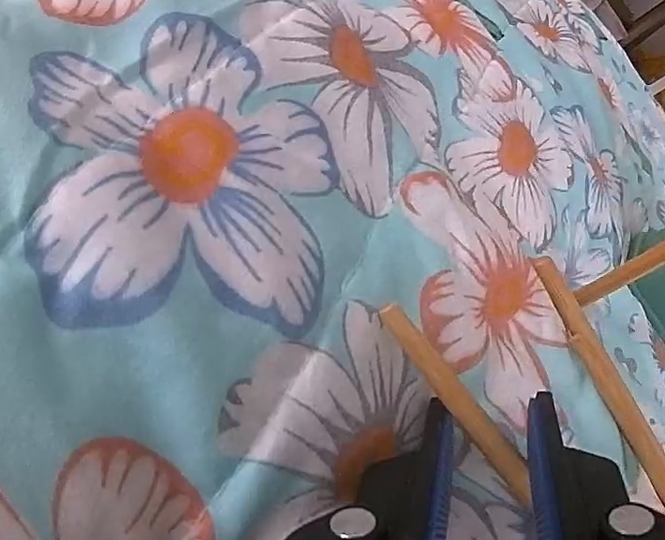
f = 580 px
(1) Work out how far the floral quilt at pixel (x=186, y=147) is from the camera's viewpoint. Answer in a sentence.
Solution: The depth is 101 millimetres.
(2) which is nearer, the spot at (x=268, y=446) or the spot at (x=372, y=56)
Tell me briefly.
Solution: The spot at (x=268, y=446), it seems.
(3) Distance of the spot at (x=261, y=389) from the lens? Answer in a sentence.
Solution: It's roughly 92 millimetres from the lens.
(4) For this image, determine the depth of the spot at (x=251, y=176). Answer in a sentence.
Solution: That's 108 millimetres.
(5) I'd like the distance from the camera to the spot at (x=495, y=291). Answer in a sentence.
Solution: Its depth is about 146 millimetres.
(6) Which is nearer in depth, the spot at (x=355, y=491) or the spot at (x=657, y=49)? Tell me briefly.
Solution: Should be the spot at (x=355, y=491).
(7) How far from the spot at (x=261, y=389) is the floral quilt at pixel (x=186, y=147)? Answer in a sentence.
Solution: I'd say 44 millimetres.
